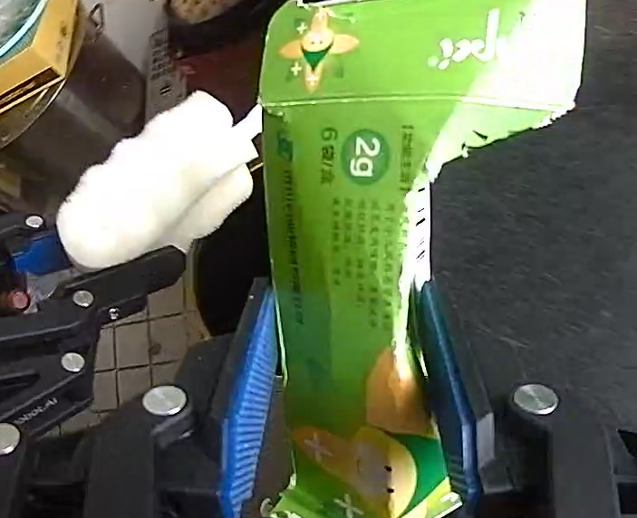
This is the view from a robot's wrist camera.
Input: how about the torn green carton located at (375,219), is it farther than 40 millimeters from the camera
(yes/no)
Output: yes
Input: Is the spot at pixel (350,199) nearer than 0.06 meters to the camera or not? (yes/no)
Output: no
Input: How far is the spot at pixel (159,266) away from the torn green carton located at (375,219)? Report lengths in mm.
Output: 124 millimeters
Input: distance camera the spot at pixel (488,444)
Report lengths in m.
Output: 0.075 meters
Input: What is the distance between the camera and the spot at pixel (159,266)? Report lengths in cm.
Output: 19.8 centimeters
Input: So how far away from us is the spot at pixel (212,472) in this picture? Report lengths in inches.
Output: 2.9 inches
